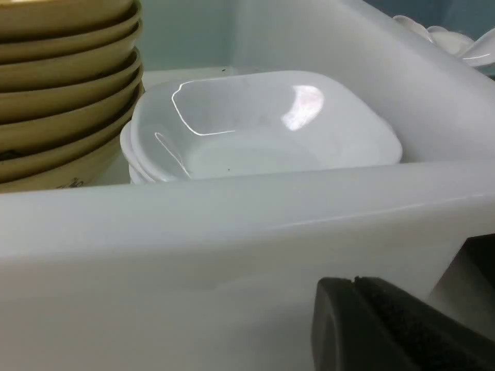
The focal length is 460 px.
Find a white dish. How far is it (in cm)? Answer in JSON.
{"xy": [270, 122], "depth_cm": 25.8}
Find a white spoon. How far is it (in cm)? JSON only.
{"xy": [485, 53], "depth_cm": 45.4}
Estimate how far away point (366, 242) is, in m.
0.141
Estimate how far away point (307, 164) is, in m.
0.234
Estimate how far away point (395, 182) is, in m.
0.145
